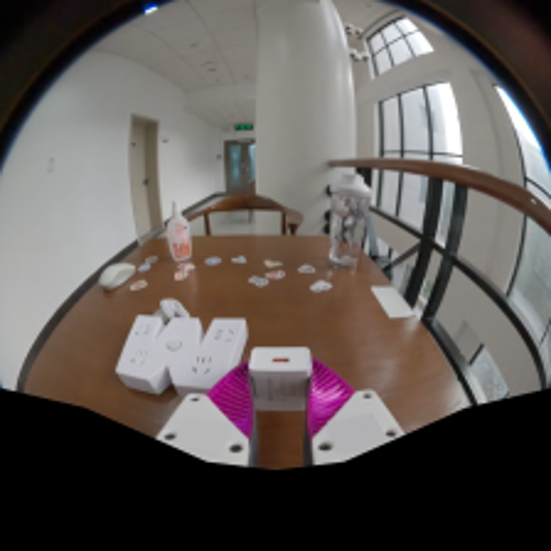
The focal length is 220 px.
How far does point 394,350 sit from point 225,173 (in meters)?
7.696

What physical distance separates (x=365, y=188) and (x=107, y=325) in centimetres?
55.4

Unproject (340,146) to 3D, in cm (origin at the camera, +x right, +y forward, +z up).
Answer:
(46.8, 130.6, 92.9)

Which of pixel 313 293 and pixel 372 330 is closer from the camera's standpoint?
pixel 372 330

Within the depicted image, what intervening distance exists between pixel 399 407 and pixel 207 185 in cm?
690.4

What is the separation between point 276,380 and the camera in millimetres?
127

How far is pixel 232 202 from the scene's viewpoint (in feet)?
3.733

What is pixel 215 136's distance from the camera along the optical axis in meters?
6.076

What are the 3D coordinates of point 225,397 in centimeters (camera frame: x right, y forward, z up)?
(-2.7, 9.9, -6.5)

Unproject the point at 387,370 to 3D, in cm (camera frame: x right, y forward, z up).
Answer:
(14.0, 22.4, -11.9)

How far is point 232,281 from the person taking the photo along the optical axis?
1.372 feet

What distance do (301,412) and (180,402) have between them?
0.128m

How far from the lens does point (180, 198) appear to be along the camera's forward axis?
13.883 feet

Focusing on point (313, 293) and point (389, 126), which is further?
point (389, 126)

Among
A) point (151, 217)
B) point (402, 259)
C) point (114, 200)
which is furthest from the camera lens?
point (151, 217)

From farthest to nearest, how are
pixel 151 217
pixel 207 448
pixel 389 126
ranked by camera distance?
1. pixel 389 126
2. pixel 151 217
3. pixel 207 448

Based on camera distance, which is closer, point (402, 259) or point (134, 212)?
point (402, 259)

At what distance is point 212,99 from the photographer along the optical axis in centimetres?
346.4

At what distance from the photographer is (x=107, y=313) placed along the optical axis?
303mm

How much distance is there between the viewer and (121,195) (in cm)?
221.3

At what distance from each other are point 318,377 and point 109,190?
2.999 meters

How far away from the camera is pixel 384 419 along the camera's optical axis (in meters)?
0.068

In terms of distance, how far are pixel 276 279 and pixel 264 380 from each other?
307mm
